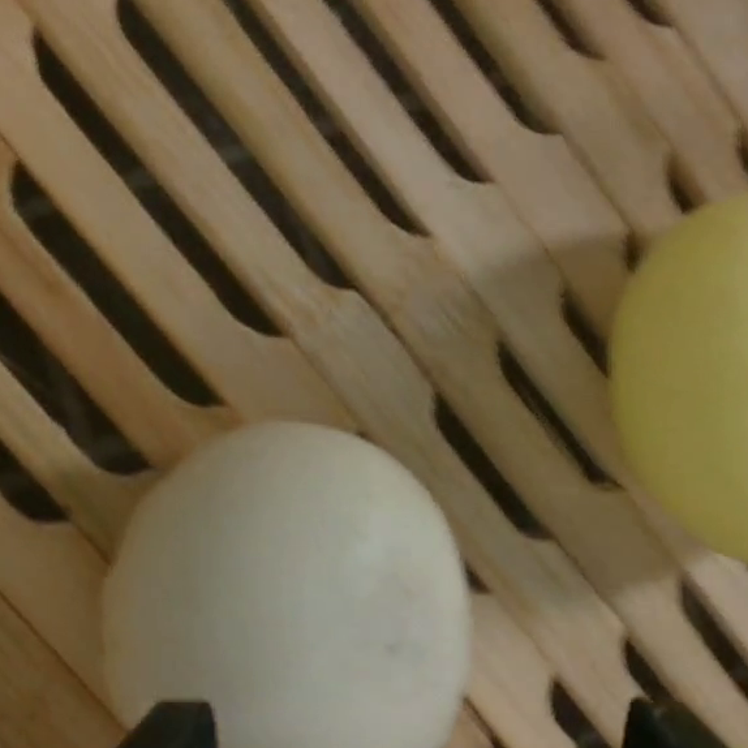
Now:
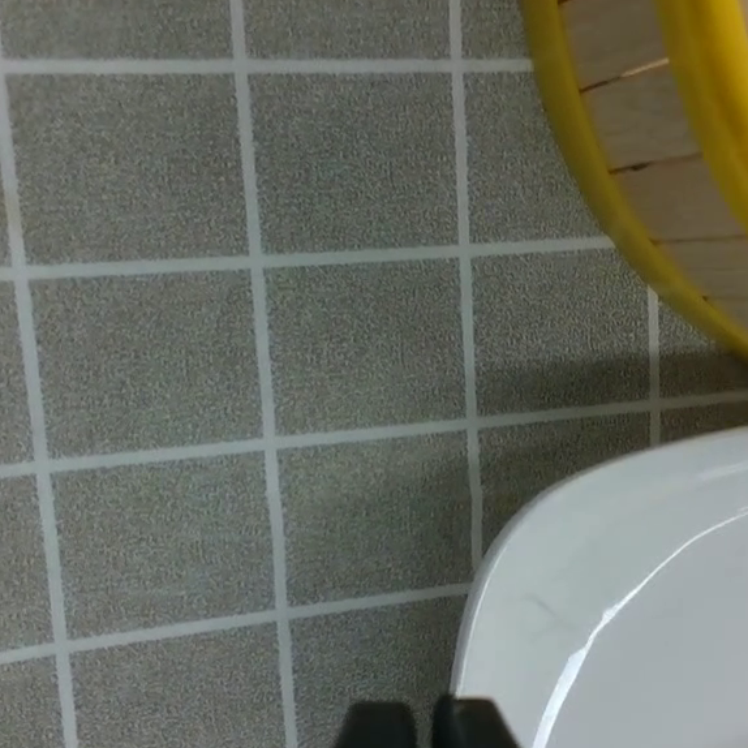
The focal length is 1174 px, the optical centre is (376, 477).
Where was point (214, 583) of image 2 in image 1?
out of view
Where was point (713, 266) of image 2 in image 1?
out of view
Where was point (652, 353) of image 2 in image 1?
out of view
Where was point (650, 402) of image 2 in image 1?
out of view
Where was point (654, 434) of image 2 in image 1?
out of view
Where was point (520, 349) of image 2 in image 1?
out of view
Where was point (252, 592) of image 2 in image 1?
out of view
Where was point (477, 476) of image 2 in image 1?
out of view
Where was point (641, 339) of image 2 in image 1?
out of view
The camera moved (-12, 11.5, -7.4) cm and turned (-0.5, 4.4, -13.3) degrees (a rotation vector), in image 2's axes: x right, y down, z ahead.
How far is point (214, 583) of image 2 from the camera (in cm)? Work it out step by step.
Same point in image 1: out of view, so can't triangulate
Depth ≈ 25.9 cm
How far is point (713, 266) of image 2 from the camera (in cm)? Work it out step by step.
Same point in image 1: out of view, so can't triangulate
Depth ≈ 24.9 cm
